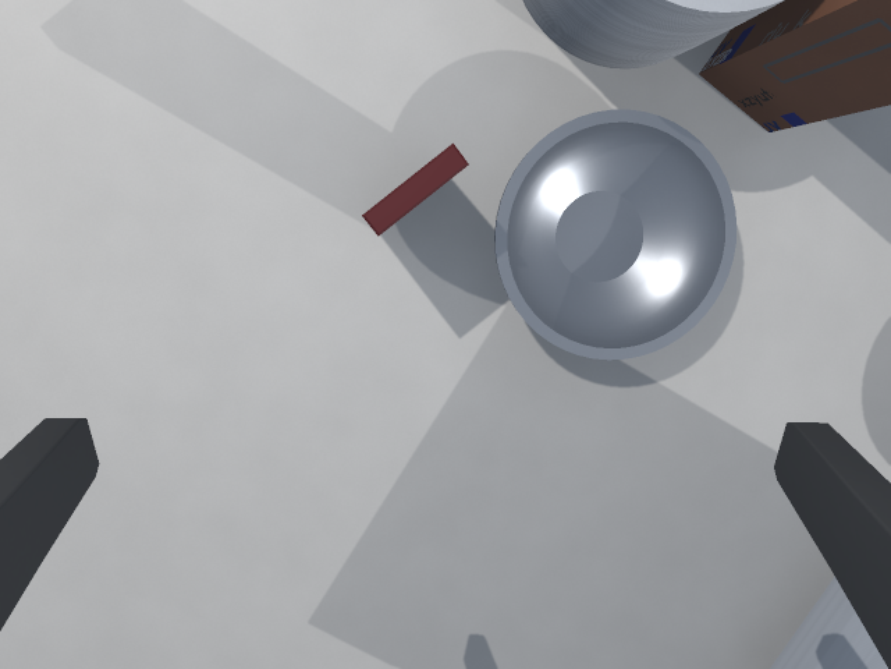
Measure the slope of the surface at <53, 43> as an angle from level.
0 degrees.

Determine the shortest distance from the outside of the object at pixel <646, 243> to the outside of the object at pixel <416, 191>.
0.02 meters.

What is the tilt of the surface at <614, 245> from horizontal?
0 degrees.

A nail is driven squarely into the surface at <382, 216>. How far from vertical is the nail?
0 degrees.

